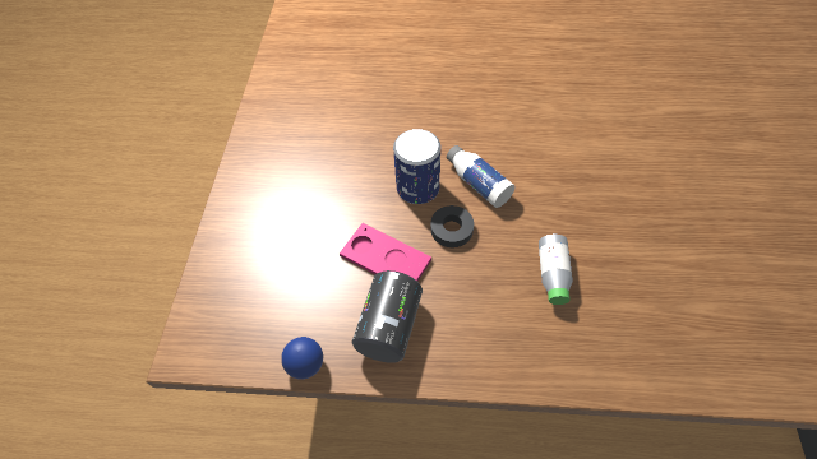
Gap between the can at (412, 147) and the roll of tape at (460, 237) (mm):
30 mm
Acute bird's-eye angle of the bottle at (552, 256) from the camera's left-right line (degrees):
87 degrees
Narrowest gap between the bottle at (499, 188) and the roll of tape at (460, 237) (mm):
40 mm
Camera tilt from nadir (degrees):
33 degrees
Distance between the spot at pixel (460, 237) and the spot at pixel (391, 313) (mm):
190 mm
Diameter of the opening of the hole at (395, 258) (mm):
33 mm
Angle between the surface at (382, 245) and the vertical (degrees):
89 degrees
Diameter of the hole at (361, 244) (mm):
33 mm
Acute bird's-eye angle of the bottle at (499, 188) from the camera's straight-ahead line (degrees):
37 degrees
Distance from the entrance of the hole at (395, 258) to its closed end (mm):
3 mm
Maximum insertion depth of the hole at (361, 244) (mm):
9 mm
